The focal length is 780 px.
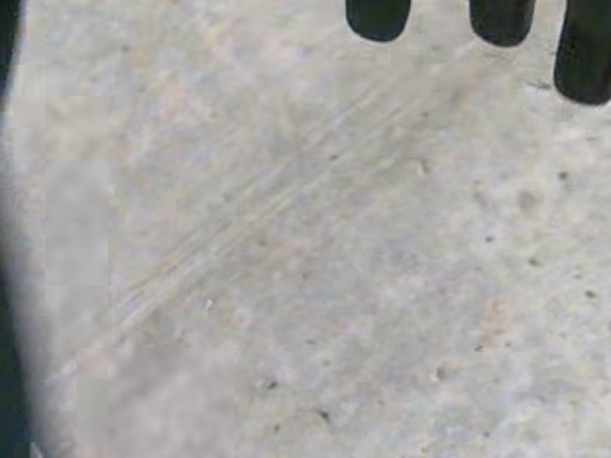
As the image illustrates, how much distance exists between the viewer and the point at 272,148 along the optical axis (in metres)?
0.54

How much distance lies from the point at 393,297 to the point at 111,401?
200 millimetres

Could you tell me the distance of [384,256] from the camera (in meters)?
0.50

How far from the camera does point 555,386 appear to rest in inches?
18.02

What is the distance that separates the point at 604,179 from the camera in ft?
1.59

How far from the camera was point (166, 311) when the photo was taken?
1.714 feet

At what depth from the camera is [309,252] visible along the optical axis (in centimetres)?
51.2

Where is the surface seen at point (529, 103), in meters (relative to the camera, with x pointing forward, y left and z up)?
(0.508, -0.146, 0.081)

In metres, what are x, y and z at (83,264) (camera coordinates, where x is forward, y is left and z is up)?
(0.544, 0.152, -0.025)

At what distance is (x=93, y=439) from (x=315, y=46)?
1.002 ft

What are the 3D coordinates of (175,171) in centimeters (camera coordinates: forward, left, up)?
(54.7, 8.9, 3.8)

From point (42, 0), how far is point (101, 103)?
9.9 cm

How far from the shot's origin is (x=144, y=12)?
1.918 ft

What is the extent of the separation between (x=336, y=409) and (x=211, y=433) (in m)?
0.08

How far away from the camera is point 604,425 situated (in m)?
0.45

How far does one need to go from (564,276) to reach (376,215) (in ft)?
0.41

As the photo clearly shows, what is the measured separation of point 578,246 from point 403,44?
180mm

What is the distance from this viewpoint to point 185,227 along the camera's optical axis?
0.54 meters
